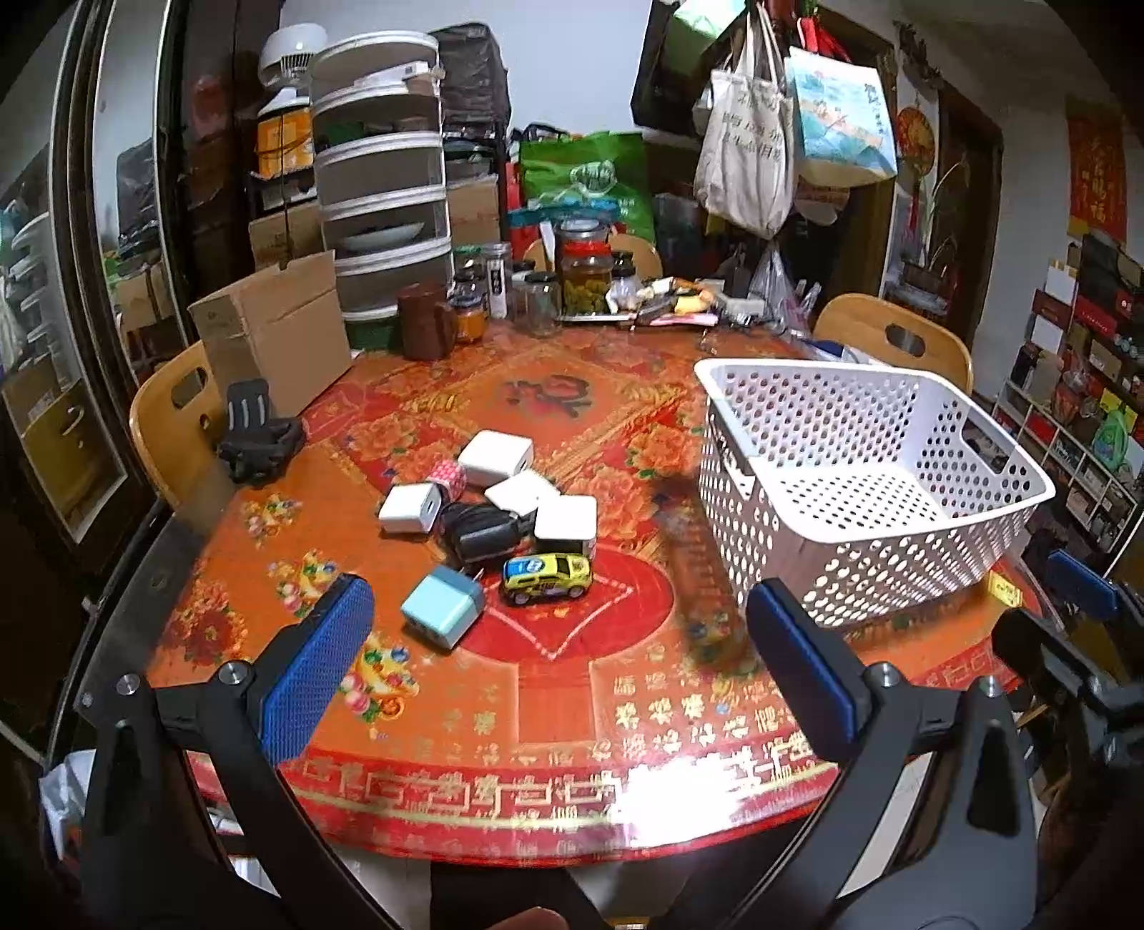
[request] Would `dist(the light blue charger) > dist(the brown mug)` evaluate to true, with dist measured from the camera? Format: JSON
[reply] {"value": "no"}
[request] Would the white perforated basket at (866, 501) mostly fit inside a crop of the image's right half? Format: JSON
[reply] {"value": "yes"}
